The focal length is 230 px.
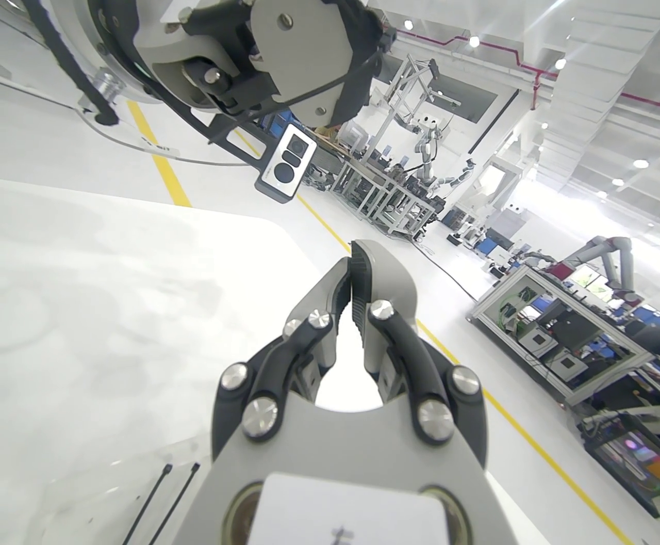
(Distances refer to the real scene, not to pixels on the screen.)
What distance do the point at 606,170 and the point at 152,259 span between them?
7900 millimetres

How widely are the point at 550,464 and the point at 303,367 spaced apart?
244.4 centimetres

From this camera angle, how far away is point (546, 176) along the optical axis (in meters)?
5.809

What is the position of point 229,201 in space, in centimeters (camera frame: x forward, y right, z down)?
(194.3, -102.2, -45.4)

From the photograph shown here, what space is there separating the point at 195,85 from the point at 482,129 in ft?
23.038

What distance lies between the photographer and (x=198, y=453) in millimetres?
189

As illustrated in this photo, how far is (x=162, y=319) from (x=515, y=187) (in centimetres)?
742.4

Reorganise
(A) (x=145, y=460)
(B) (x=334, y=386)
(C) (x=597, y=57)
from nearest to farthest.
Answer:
1. (A) (x=145, y=460)
2. (B) (x=334, y=386)
3. (C) (x=597, y=57)

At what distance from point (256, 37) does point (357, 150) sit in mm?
4370

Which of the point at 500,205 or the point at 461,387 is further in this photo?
the point at 500,205

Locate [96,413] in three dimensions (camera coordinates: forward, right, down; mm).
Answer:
(173, -192, 120)

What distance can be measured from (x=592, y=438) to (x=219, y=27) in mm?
3349

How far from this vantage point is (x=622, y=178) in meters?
5.025

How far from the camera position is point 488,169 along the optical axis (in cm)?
581.4

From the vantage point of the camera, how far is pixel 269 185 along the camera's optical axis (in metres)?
0.210

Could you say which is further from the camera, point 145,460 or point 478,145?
point 478,145

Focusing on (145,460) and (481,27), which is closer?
(145,460)

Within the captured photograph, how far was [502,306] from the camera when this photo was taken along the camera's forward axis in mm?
2714

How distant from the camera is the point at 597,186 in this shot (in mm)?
5384

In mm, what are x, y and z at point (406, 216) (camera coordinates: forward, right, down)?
(3961, 968, -663)

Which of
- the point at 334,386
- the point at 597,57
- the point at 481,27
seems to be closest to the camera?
the point at 334,386

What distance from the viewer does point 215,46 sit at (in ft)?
0.353

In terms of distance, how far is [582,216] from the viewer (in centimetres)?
543.4
